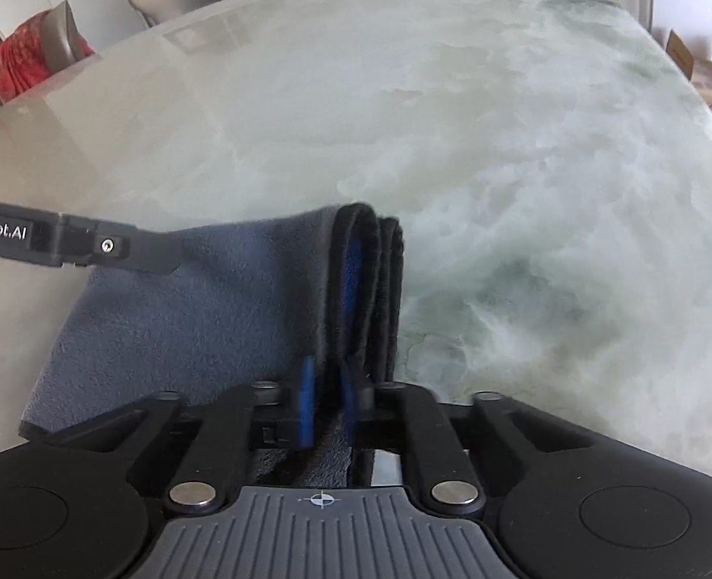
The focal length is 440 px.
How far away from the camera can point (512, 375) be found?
16.8 centimetres

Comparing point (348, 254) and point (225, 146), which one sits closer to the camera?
point (348, 254)

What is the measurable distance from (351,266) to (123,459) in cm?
12.4

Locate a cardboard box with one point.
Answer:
(708, 73)

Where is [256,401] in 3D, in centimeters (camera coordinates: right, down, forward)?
(-2.2, 2.5, 9.5)

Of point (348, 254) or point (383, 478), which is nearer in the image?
point (383, 478)

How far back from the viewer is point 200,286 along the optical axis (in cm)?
20.5

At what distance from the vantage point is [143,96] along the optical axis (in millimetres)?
438

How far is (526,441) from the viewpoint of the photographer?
72 mm

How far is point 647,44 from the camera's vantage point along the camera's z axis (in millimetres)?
272

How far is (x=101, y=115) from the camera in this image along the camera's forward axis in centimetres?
45.0

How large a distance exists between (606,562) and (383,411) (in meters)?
0.062

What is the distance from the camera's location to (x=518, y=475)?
2.57 inches

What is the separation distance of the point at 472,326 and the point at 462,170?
9.8 cm

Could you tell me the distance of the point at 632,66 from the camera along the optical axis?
25.8 centimetres

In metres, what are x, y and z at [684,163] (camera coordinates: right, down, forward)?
(0.196, -0.070, 0.200)

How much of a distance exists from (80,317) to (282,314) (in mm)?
122

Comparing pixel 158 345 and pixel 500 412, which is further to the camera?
pixel 158 345
